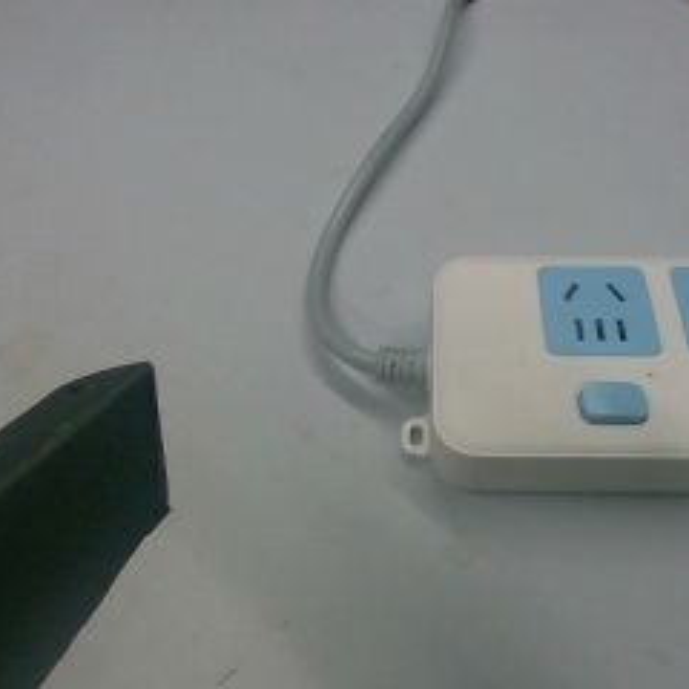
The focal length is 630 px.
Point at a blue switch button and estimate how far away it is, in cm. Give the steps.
Position in the image: (610, 400)
Endpoints: (581, 403), (647, 403)
Size in the image = 647 - 581 = 66 px
Physical size ≈ 1.8 cm
Distance from the camera = focal length × physical size / size in the image = 630 × 1.8 / 66 = 17.2 cm
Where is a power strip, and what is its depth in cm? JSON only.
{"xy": [610, 360], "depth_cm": 18.1}
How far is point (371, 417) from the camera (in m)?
0.207
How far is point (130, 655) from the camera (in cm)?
16.7
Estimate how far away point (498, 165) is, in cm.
27.3
